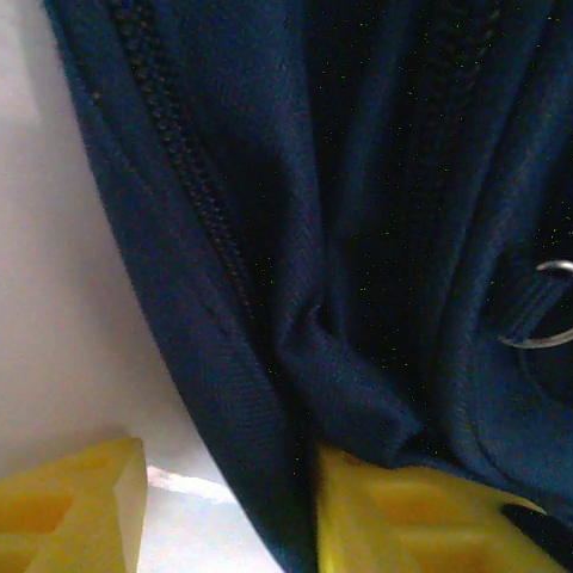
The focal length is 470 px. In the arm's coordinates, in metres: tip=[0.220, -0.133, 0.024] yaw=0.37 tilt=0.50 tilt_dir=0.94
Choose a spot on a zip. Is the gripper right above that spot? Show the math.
Zip: at (147, 65)
Going straight down, the gripper lands at: (225, 460)
Gap right in the image ≈ -0.015 m
Gap up in the image ≈ 0.071 m
Image right, in the arm's axes = (cos(yaw), sin(yaw)) = (cos(0.37), sin(0.37)) = (0.932, 0.362)
Image up, in the arm's axes = (-sin(yaw), cos(yaw)) = (-0.362, 0.932)
Move = gap right · image right + gap up · image up = -0.015 · (0.932, 0.362) + 0.071 · (-0.362, 0.932) = (-0.040, 0.061) m
New position = tip + move = (0.220, -0.133) + (-0.040, 0.061) = (0.180, -0.072) m
Distance to move = √((-0.040)² + 0.061²) = 0.073 m
Lined up (within 0.02 m)? 0.073 ≥ 0.02, so no
